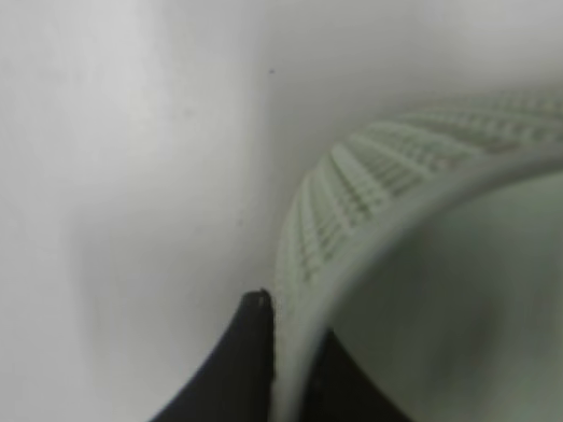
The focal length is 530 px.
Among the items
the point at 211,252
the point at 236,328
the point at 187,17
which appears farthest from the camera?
the point at 211,252

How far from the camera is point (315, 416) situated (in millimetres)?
74

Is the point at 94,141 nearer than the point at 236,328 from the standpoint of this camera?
No

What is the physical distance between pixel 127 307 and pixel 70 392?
37 millimetres

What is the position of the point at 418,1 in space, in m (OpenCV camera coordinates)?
(0.036, -0.055, 0.139)

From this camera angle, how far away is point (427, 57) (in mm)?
144

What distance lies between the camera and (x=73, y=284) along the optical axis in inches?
6.37

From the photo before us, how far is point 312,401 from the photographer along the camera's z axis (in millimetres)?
78

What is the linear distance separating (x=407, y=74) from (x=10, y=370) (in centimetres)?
15.3

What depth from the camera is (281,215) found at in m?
0.157

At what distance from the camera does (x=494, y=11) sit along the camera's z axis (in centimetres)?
14.1

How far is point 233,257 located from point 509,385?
93mm

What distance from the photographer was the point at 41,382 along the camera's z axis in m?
0.173

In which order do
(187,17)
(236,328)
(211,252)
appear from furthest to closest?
(211,252), (187,17), (236,328)

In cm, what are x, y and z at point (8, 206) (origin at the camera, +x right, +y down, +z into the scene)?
(-7.9, -0.1, 15.2)

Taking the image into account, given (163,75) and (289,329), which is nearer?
(289,329)

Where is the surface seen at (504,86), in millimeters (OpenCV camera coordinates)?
(61, -34, 147)

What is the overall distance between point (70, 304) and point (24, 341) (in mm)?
21

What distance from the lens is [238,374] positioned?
0.278ft

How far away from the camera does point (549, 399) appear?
168mm

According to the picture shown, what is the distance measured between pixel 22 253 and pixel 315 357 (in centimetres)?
10.8

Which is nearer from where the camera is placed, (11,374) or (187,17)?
(187,17)
